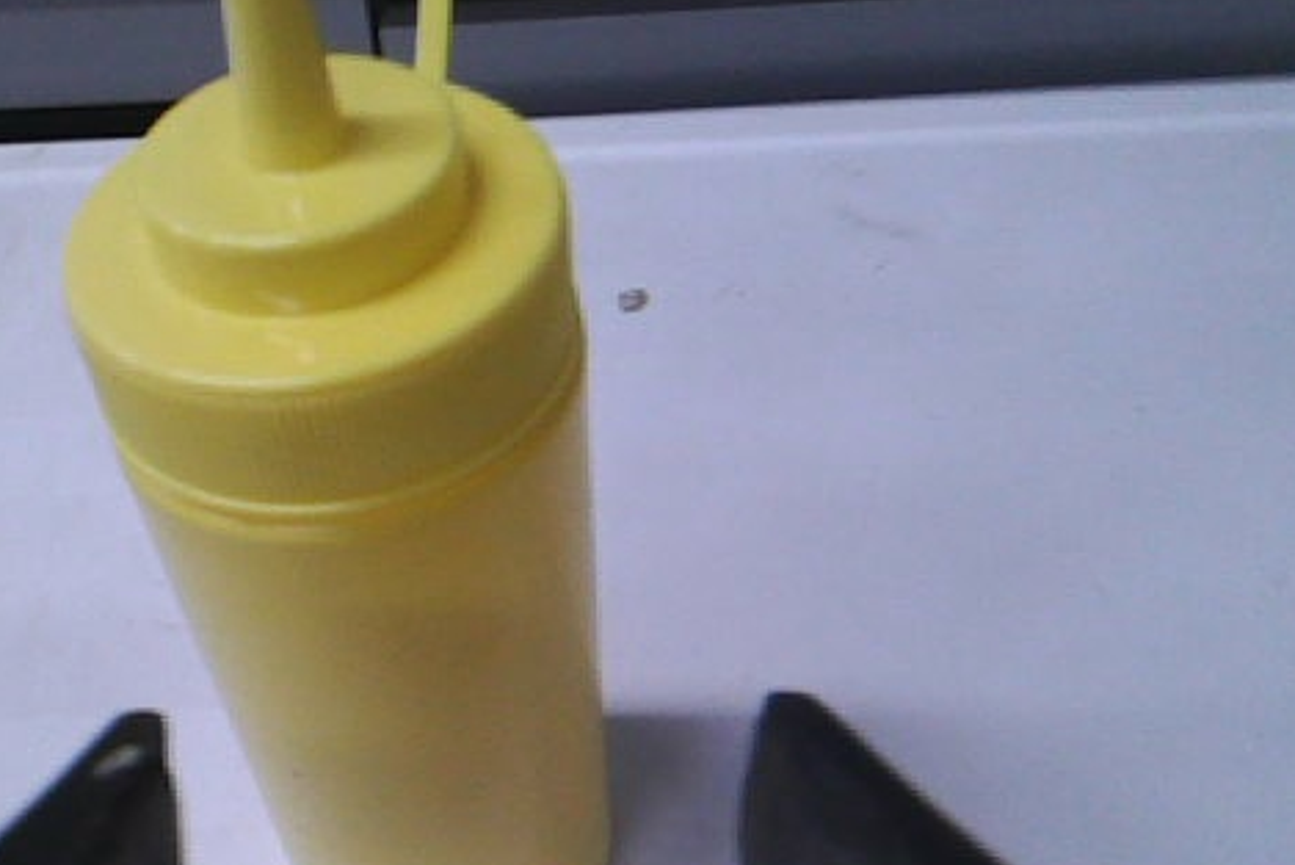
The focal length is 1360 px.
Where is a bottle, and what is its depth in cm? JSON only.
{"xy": [318, 277], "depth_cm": 14.7}
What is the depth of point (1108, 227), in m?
0.389
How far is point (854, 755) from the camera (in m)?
0.101
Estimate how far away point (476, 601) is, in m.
0.175
